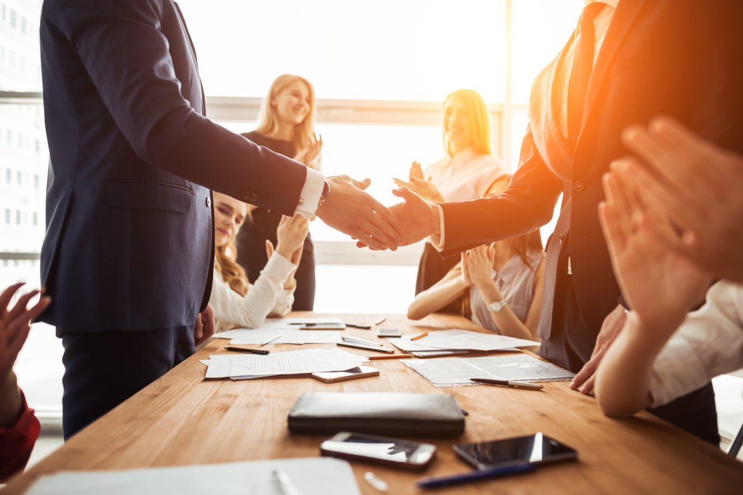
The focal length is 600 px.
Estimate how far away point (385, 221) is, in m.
1.317
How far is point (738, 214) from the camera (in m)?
0.546
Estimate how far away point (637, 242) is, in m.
0.646
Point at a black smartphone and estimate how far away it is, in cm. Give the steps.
Location: (515, 452)
Edge pixels: (457, 453), (574, 449)
Size in pixels = √((574 − 457)² + (453 − 449)²) = 117 px
Real size ≈ 12.5 cm
Distance = focal length × real size / size in pixels = 600 × 12.5 / 117 = 64.1 cm
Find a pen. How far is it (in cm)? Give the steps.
Location: (474, 476)
Edge pixels: (417, 484), (534, 467)
Size in pixels = √((534 − 417)² + (484 − 467)²) = 118 px
Real size ≈ 11.6 cm
Distance = focal length × real size / size in pixels = 600 × 11.6 / 118 = 59.0 cm
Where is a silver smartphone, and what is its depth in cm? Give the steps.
Location: (378, 450)
Edge pixels: (320, 444), (433, 455)
Size in pixels = √((433 − 320)² + (455 − 444)²) = 114 px
Real size ≈ 12.0 cm
Distance = focal length × real size / size in pixels = 600 × 12.0 / 114 = 63.2 cm
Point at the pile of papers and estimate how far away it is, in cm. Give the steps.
Location: (487, 369)
Edge pixels: (401, 360), (573, 373)
Size in pixels = √((573 − 401)² + (373 − 360)²) = 172 px
Real size ≈ 29.7 cm
Distance = focal length × real size / size in pixels = 600 × 29.7 / 172 = 103.6 cm
